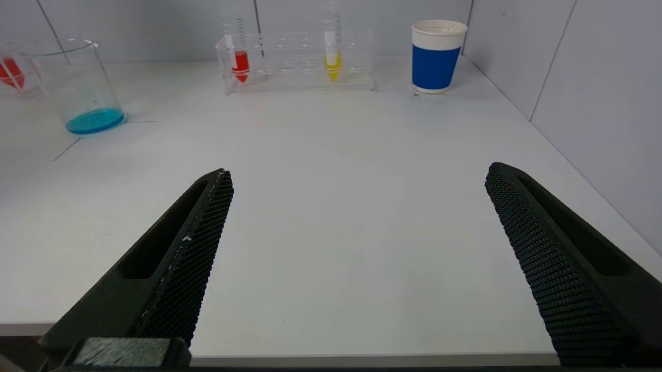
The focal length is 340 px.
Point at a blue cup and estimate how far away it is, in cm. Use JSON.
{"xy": [437, 35], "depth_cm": 45.3}
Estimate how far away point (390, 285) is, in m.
0.247
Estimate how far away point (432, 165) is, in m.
0.368
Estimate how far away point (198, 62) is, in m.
0.667
